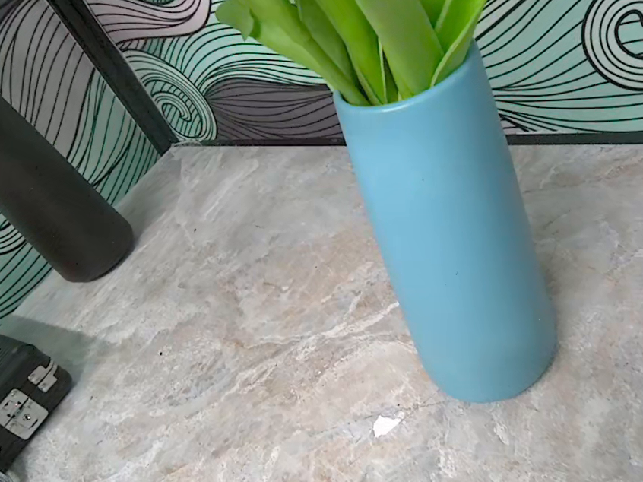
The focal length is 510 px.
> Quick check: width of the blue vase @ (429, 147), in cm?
About 8.1 cm across.
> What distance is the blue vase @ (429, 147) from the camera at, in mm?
Its depth is about 232 mm.
